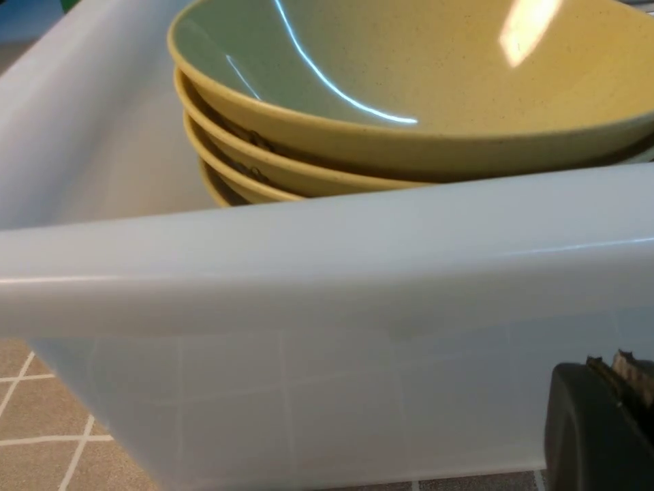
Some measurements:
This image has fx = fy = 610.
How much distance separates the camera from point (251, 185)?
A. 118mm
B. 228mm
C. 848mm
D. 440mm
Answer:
B. 228mm
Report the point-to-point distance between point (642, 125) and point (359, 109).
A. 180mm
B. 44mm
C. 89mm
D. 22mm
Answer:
A. 180mm
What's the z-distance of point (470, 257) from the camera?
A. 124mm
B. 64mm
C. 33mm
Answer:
A. 124mm
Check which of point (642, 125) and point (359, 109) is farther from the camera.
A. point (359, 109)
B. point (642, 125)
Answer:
A. point (359, 109)
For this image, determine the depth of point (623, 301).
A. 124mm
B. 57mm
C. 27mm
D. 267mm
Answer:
A. 124mm
